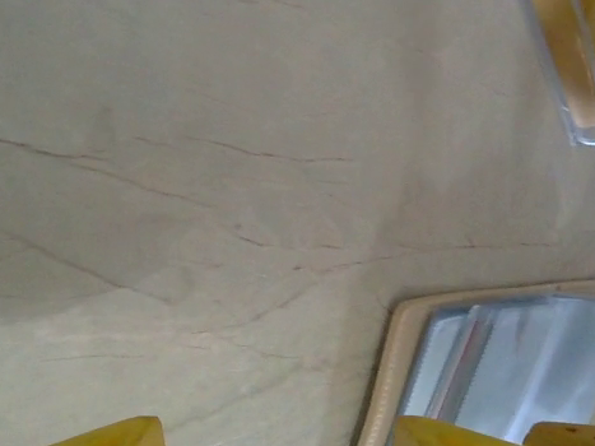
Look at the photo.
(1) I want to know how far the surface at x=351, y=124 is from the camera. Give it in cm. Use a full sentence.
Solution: The surface at x=351, y=124 sits 13.8cm from the camera.
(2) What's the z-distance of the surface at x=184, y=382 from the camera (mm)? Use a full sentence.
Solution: From where the picture was taken, the surface at x=184, y=382 is about 137mm away.
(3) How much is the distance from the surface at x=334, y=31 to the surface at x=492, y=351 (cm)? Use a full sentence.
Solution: In the real scene, the surface at x=334, y=31 and the surface at x=492, y=351 are separated by 14.6cm, point to point.
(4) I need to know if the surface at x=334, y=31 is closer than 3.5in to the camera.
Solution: No.
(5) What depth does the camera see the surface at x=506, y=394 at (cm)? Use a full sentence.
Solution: From the lens, the surface at x=506, y=394 is about 22.7cm away.
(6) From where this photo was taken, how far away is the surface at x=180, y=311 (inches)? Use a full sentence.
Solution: From the lens, the surface at x=180, y=311 is about 5.1in away.
